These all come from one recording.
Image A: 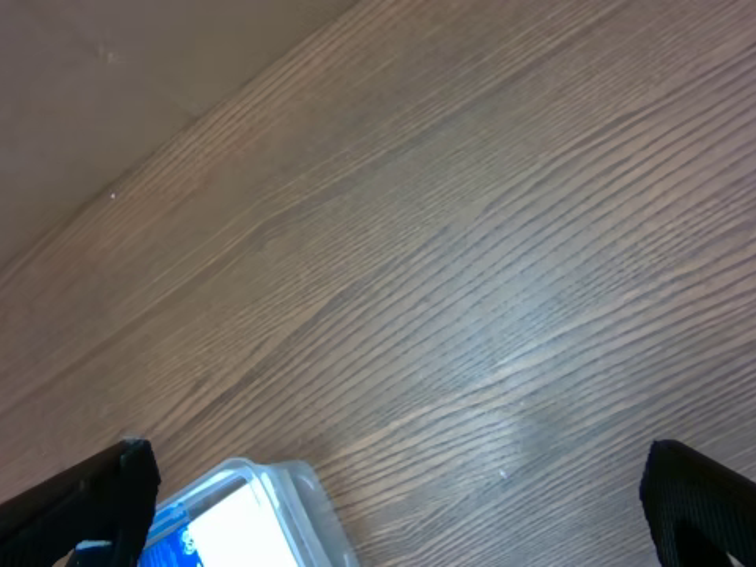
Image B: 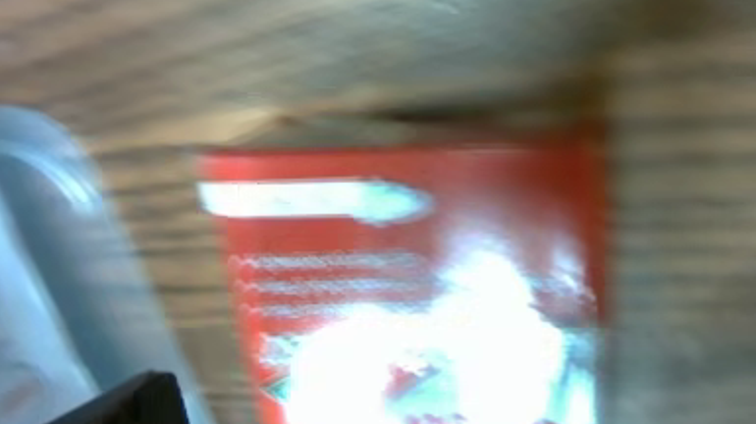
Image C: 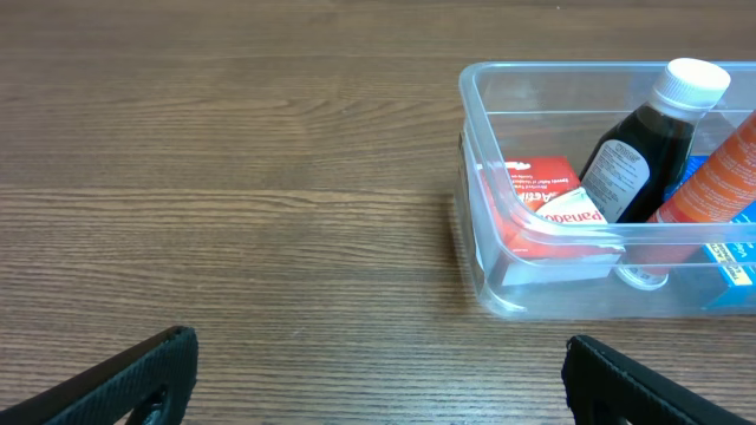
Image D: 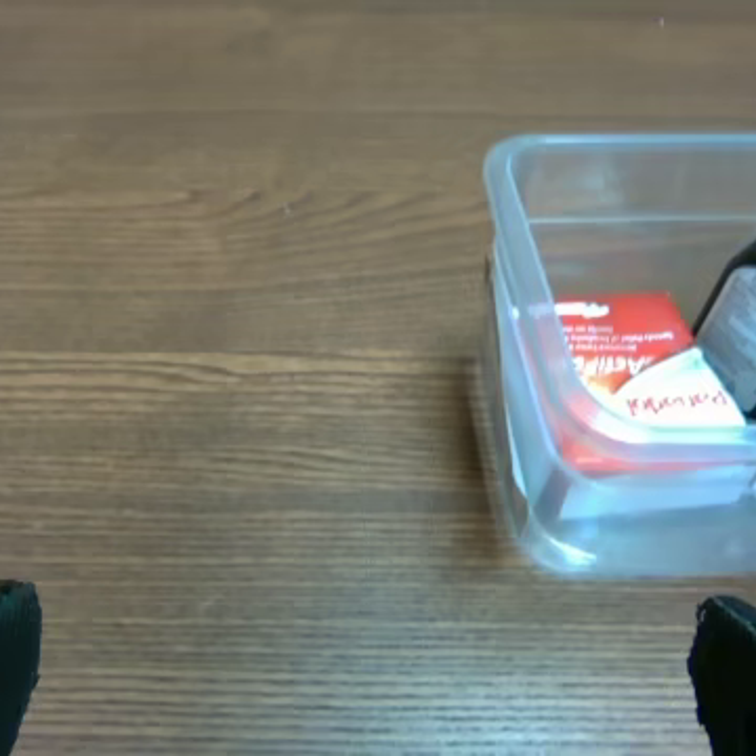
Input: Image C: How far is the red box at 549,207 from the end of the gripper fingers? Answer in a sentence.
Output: The gap is 0.190m.
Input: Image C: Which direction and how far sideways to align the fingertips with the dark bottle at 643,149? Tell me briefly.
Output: 0.156m right, more or less.
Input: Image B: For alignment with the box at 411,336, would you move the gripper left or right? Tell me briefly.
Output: Should be left.
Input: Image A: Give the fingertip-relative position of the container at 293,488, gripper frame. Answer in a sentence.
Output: 0.077m left, 0.237m down and 0.218m forward to get there.
